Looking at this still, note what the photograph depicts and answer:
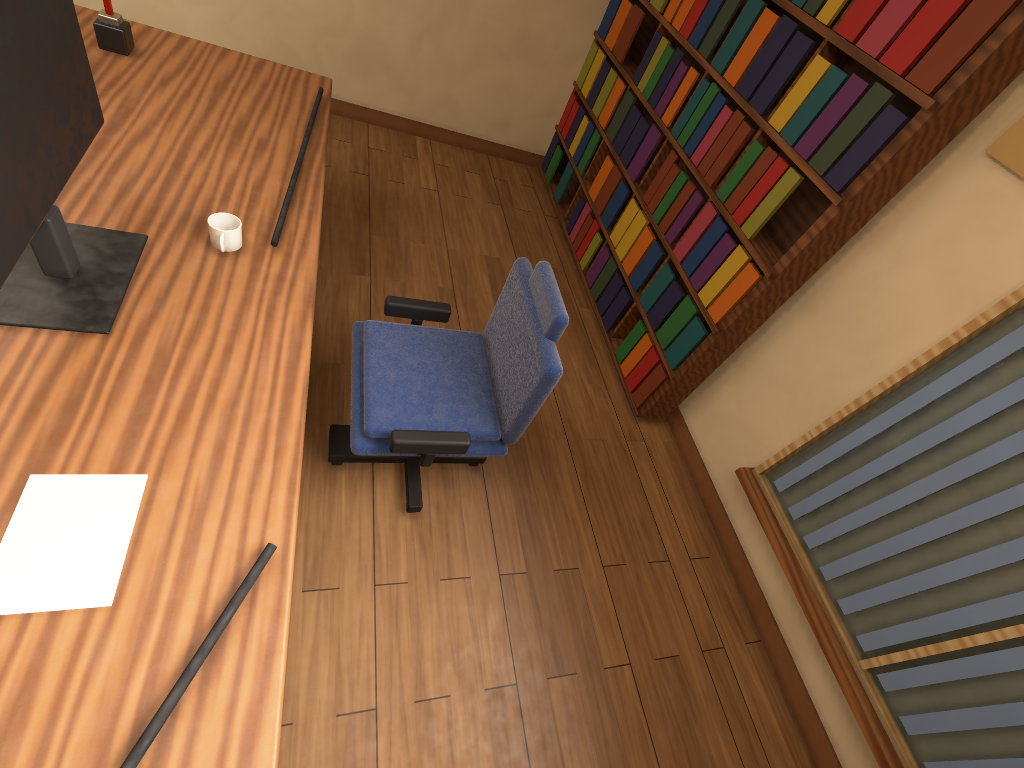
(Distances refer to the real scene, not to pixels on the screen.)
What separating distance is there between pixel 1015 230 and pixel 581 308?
2.211m

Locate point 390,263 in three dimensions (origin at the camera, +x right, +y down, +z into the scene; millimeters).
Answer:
(-763, -757, 3076)

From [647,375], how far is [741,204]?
3.363 feet

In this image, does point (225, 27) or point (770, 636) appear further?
point (225, 27)

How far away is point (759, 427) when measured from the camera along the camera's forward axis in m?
2.458

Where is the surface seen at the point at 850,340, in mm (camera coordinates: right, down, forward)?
(1431, -184, 2071)

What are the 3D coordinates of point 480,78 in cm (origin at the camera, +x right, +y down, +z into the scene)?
(-25.2, -244.9, 392.6)

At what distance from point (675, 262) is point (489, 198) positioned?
6.104ft

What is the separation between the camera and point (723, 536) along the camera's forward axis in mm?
2600

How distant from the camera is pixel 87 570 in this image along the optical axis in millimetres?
1029

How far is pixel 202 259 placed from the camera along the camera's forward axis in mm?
1639

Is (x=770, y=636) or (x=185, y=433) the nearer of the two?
(x=185, y=433)

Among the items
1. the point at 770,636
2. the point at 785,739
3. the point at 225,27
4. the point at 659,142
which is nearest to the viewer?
the point at 785,739

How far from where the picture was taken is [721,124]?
97.39 inches

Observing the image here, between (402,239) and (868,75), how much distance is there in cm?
254.0

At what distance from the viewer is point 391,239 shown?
126.91 inches

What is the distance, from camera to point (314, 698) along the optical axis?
1627 mm

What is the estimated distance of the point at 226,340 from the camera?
4.866 ft

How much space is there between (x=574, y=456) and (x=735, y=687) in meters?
1.245

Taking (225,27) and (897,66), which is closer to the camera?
(897,66)

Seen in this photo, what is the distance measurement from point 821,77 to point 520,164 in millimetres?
2916

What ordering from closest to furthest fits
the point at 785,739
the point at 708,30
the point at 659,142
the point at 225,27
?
the point at 785,739, the point at 708,30, the point at 659,142, the point at 225,27

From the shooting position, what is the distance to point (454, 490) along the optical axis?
89.37 inches
